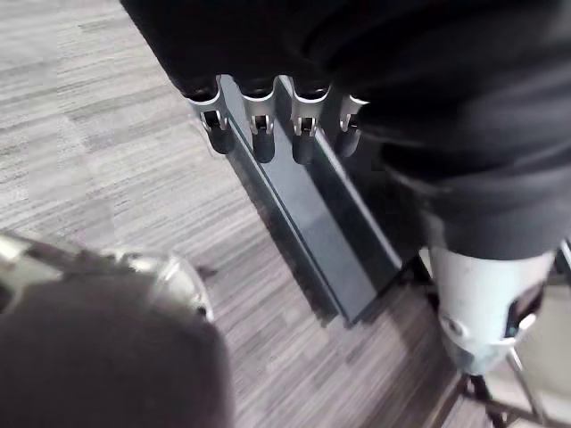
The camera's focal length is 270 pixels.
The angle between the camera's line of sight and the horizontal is 64°.
